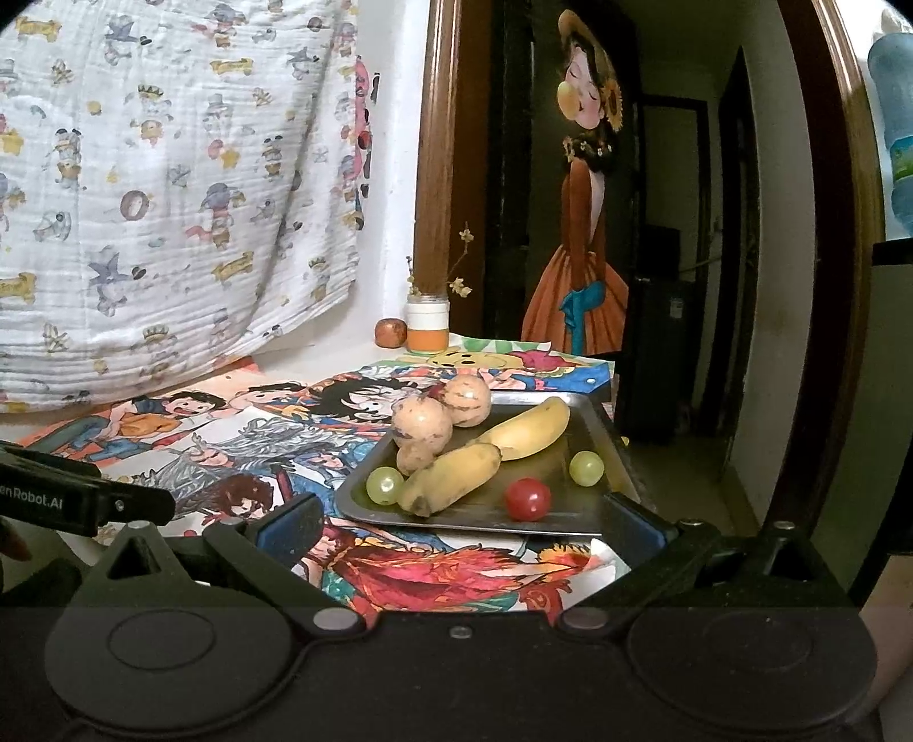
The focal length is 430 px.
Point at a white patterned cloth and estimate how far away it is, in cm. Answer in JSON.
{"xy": [182, 158], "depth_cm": 36.8}
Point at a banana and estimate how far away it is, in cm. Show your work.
Location: (467, 467)
Opposite edges: (437, 459), (462, 497)
Size in pixels = sqrt((462 - 437)^2 + (497 - 459)^2) = 45 px
Real size: about 3.1 cm
Depth = focal length * real size / size in pixels = 430 * 3.1 / 45 = 29.6 cm
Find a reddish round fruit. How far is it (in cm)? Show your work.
Location: (528, 498)
Opposite edges: (505, 499), (550, 499)
Size in pixels = 550 - 505 = 45 px
Real size: about 2.8 cm
Depth = focal length * real size / size in pixels = 430 * 2.8 / 45 = 26.8 cm
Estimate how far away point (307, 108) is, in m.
0.526
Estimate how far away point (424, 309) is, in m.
0.784
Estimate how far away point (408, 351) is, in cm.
83.0
